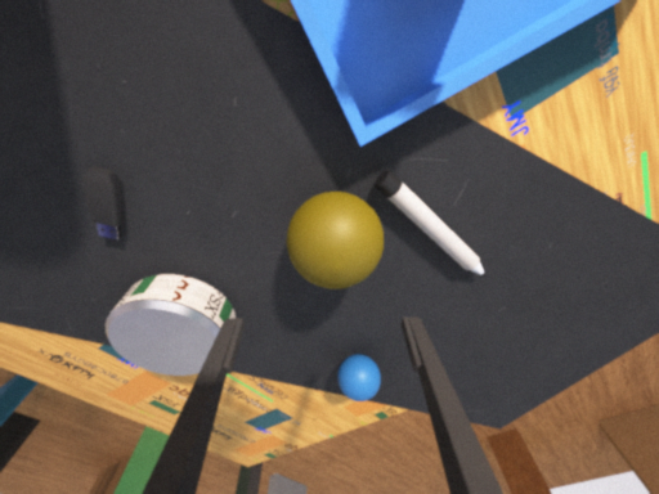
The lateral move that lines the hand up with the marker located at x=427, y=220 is 7 centimetres to the right.
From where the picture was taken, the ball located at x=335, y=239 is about 14 centimetres away.
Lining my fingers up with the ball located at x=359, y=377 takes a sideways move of 3 centimetres to the right.
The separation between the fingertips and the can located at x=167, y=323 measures 13 centimetres.
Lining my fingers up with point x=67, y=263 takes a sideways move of 19 centimetres to the left.
